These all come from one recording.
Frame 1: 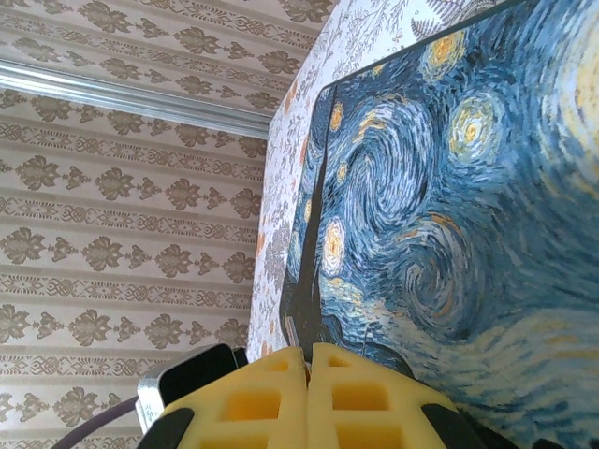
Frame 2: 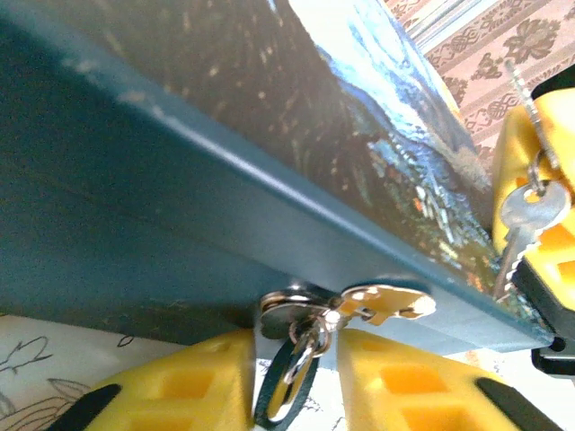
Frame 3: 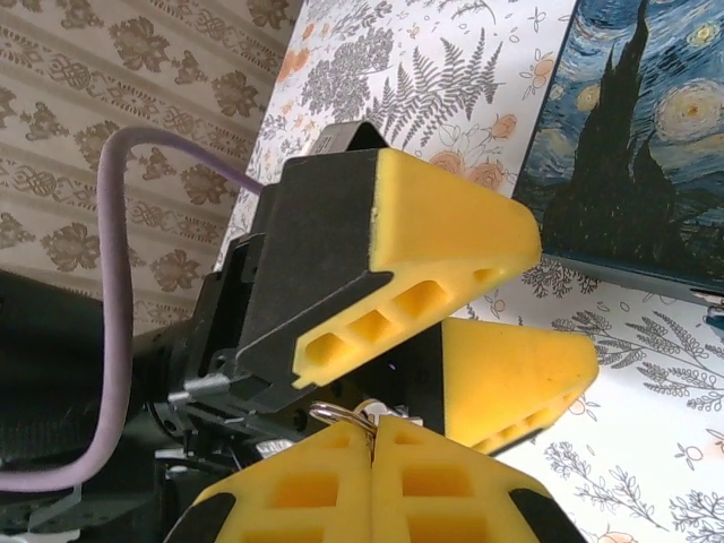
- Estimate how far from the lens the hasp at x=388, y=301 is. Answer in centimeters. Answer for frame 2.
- Its depth is about 6.8 centimeters.
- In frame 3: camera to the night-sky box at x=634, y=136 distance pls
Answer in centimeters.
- Estimated at 16.8 centimeters.
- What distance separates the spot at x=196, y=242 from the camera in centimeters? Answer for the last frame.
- Approximately 68.1 centimeters.
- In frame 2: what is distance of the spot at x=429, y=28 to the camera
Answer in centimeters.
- Approximately 60.5 centimeters.
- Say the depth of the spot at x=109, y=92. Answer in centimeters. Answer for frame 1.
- 73.5 centimeters, roughly.
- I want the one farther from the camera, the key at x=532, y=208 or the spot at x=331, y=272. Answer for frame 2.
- The key at x=532, y=208 sits farther back.
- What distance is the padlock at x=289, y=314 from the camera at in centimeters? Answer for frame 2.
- About 7.7 centimeters.
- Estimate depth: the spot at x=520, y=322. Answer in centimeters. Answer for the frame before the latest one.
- 8.6 centimeters, roughly.
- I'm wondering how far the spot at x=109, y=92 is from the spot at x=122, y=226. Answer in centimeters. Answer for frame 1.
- I get 27.5 centimeters.
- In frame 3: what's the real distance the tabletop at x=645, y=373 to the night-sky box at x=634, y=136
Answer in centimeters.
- It's about 11.5 centimeters.
